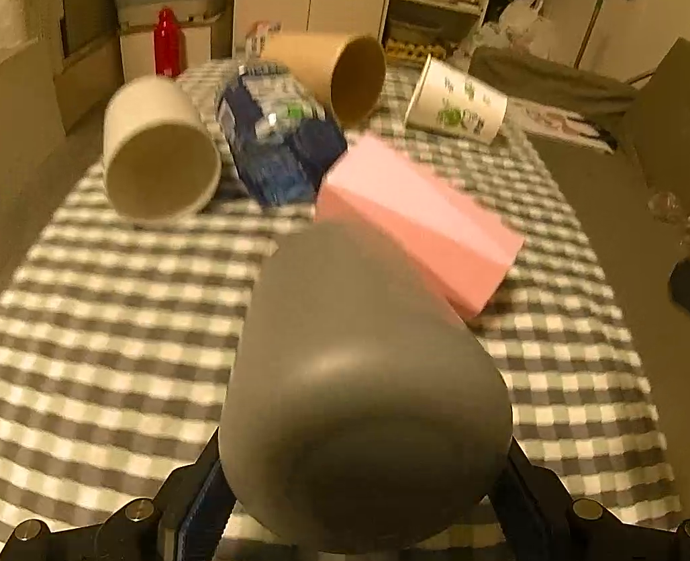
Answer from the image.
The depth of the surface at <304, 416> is 7 cm.
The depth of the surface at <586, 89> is 101 cm.
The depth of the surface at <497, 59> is 100 cm.
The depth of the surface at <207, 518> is 8 cm.
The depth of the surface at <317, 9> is 163 cm.
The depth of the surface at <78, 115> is 139 cm.
